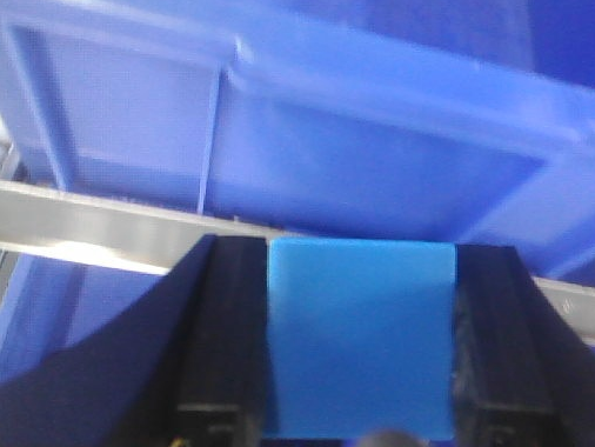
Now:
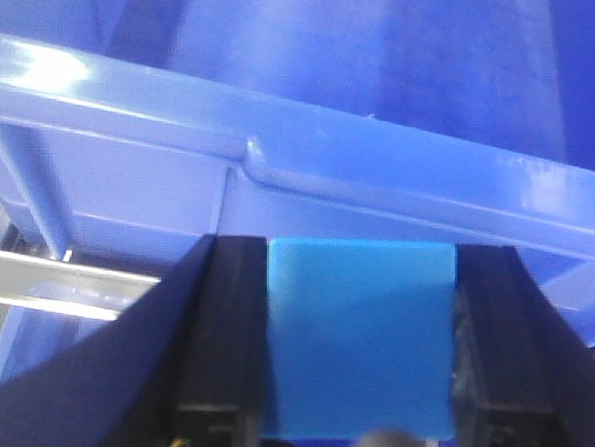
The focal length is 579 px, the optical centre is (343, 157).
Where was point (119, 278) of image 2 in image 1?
[123, 212]
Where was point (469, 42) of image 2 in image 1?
[447, 3]
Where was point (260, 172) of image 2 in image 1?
[247, 69]
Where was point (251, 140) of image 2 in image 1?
[239, 39]
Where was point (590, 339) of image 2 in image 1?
[560, 263]
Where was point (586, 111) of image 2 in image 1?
[556, 62]
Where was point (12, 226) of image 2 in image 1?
[21, 163]
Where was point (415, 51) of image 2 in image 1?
[395, 10]
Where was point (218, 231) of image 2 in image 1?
[212, 154]
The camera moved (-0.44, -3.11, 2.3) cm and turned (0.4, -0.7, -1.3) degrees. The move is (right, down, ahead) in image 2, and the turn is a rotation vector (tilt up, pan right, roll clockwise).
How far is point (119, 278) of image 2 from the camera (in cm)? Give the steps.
Match in image 1: (123, 212)
Lens distortion: small
With the camera's turn undone = (123, 212) rotated by (-0.4, 0.7, 1.3) degrees = (130, 211)
Shift in y = 211 - 278 = -67 px
Pixels from centre = 211 - 157 = 54 px
Depth = (focal length · move down - pixels from centre · move ahead) / shift = (579 · (-3.11) - 54 · 2.3) / (-67) = (-1800.69 - 124.2) / (-67) = -1924.89 / (-67) = 28.7 cm
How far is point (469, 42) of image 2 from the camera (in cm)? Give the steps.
Match in image 1: (447, 3)
Lens distortion: small
With the camera's turn undone = (447, 3) rotated by (-0.4, 0.7, 1.3) degrees = (458, 9)
Shift in y = 9 - 42 = -33 px
Pixels from centre = 9 - 157 = -148 px
Depth = (focal length · move down - pixels from centre · move ahead) / shift = (579 · (-3.11) - (-148) · 2.3) / (-33) = (-1800.69 - (-340.4)) / (-33) = -1460.29 / (-33) = 44.3 cm
